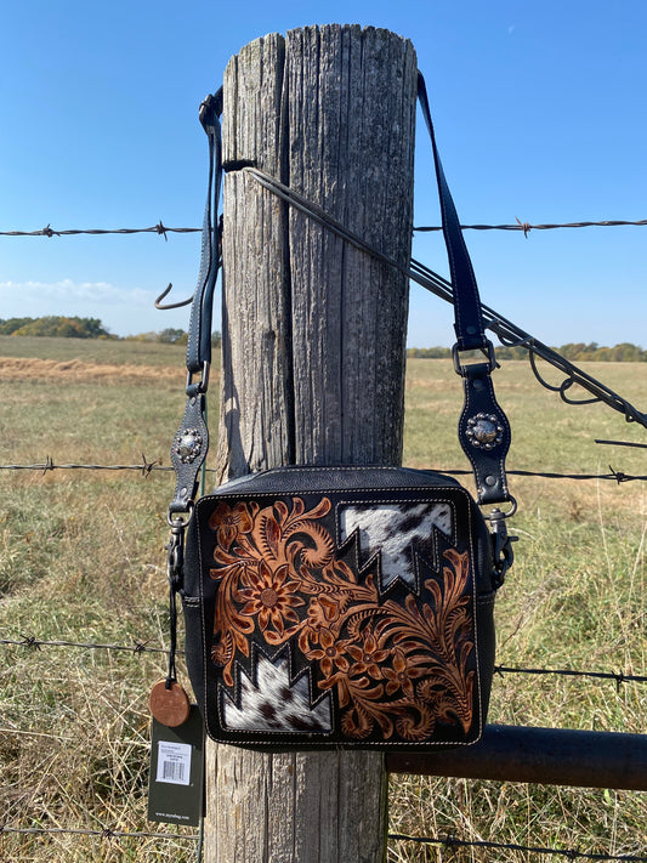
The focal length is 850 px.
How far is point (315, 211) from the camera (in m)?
0.66
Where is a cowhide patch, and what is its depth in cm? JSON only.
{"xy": [396, 534], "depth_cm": 60.4}
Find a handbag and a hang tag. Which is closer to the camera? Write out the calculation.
Handbag: pixel (341, 562), depth ≈ 60.3 cm
Hang tag: pixel (177, 771), depth ≈ 75.1 cm
Comparison: 60.3 < 75.1
Answer: handbag
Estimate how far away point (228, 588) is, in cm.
62.0
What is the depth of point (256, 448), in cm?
70.3
